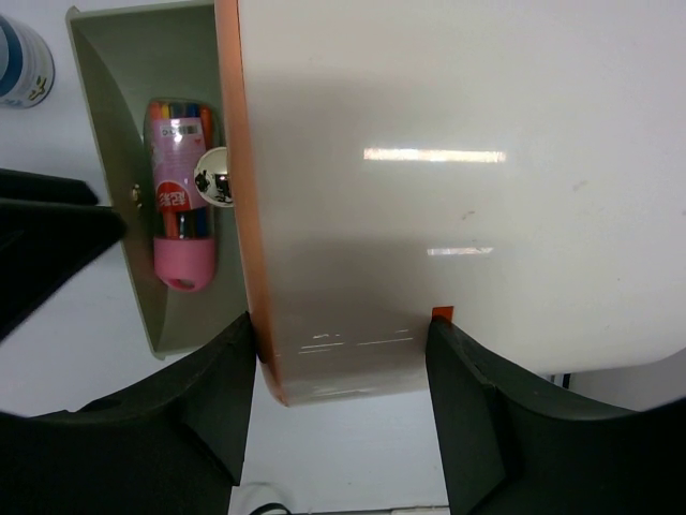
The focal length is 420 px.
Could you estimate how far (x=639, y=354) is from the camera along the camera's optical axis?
0.527 ft

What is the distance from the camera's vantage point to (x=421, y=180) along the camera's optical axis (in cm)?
11.2

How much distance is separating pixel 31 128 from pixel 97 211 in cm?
24.0

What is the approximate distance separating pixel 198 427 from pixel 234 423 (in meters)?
0.028

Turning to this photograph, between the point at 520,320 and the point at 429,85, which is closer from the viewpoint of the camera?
the point at 429,85

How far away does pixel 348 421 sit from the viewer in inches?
16.11

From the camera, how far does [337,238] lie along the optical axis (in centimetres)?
11.4

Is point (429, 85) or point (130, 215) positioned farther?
point (130, 215)

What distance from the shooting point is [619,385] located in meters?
0.410

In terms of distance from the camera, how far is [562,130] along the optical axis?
0.376 feet

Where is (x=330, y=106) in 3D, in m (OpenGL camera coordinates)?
(-0.005, 0.038, -0.104)

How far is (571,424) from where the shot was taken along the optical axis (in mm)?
54

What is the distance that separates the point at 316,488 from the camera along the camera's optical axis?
423 mm

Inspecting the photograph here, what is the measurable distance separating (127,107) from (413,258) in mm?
247

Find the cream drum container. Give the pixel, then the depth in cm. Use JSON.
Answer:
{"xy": [451, 194], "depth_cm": 11.5}

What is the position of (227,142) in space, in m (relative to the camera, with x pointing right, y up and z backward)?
(-0.031, 0.031, -0.106)

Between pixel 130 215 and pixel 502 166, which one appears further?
pixel 130 215

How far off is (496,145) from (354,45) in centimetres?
4.5
